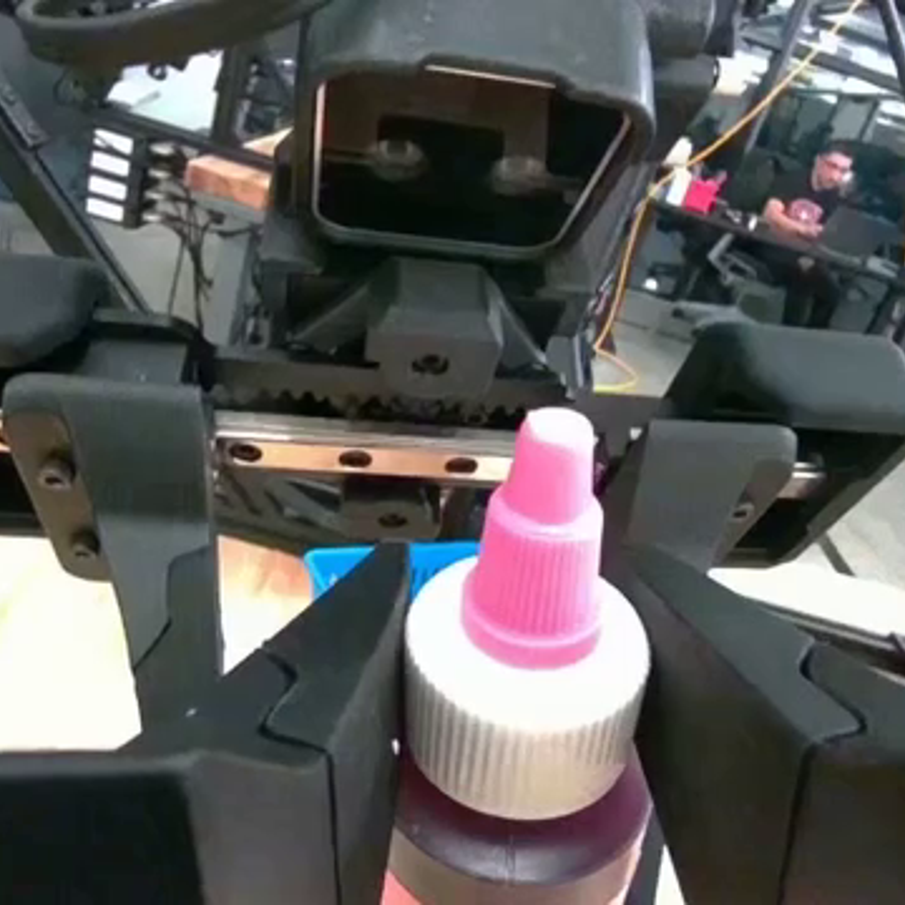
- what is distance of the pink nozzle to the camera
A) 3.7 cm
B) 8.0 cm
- B) 8.0 cm
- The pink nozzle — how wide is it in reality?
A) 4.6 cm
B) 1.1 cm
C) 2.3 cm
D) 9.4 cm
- B) 1.1 cm
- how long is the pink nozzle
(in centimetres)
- 2.5 cm.
